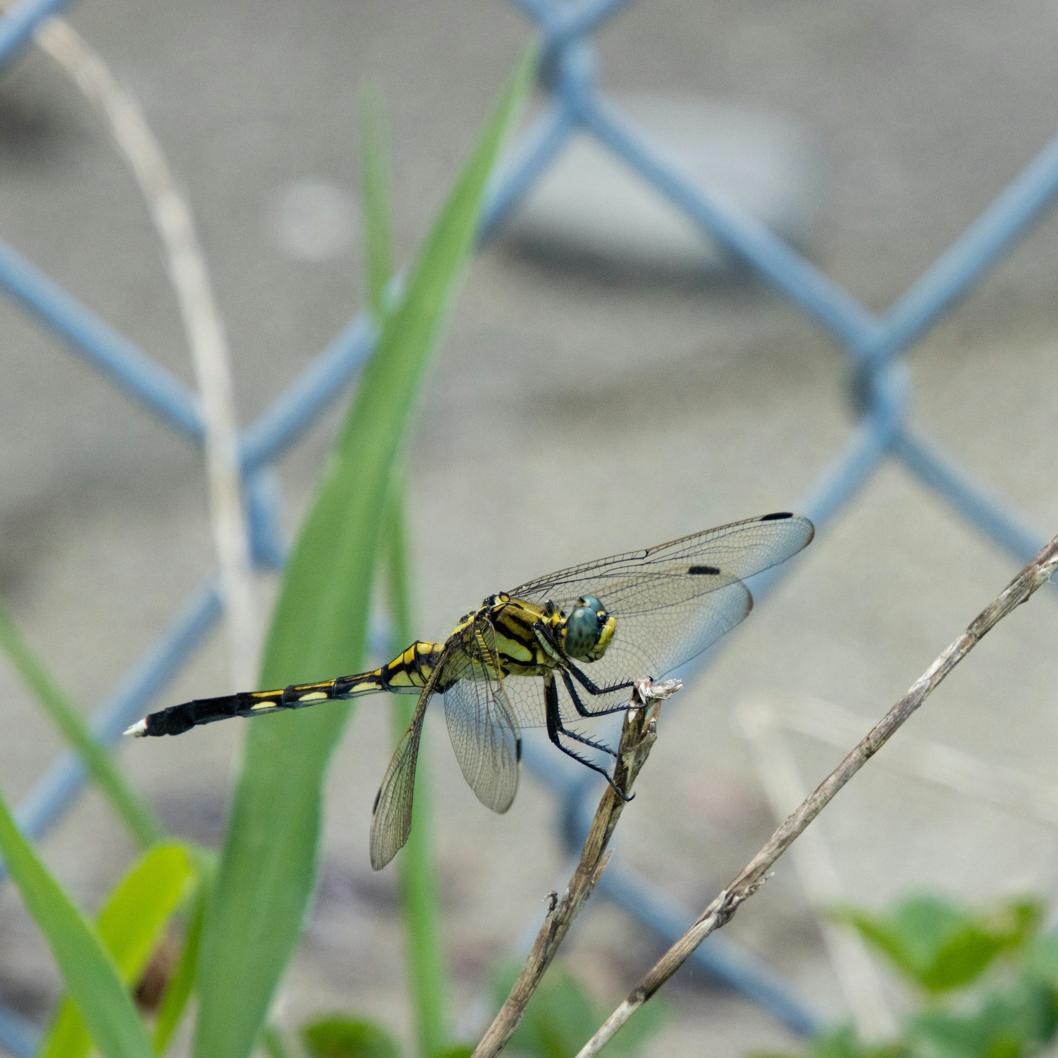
Say the depth of the dragonfly.
A) 390 millimeters B) 993 millimeters C) 245 millimeters D) 623 millimeters
=> C
What is the longest dimension of the dragonfly?
A) 126 millimeters B) 70 millimeters
=> B
